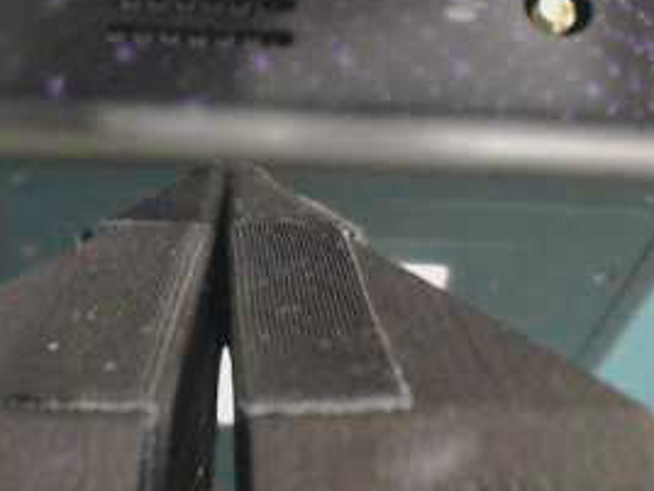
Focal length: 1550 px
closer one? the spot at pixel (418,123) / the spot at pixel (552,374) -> The spot at pixel (552,374).
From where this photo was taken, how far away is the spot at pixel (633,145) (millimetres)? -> Approximately 246 mm.
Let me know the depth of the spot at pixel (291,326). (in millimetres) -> Approximately 103 mm.
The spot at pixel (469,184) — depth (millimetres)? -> Approximately 250 mm.
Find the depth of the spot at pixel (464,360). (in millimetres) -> Approximately 96 mm.
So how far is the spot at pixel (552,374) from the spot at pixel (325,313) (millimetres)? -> Approximately 18 mm.
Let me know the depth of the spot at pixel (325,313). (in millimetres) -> Approximately 105 mm.
